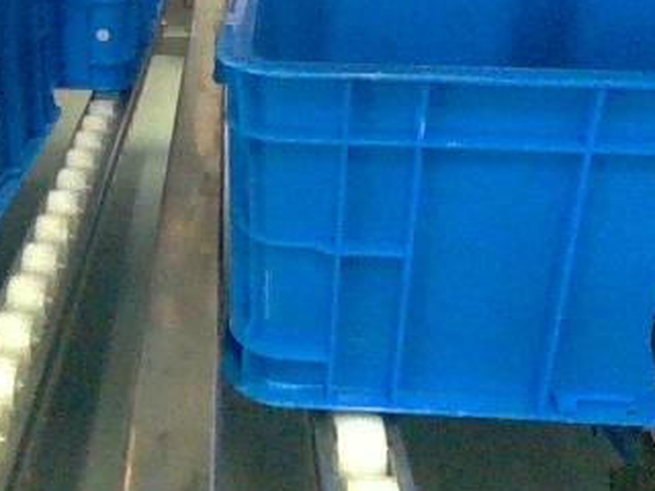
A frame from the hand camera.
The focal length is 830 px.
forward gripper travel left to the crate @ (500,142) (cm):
19.3
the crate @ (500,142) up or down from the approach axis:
down
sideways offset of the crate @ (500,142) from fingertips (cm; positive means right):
9.2
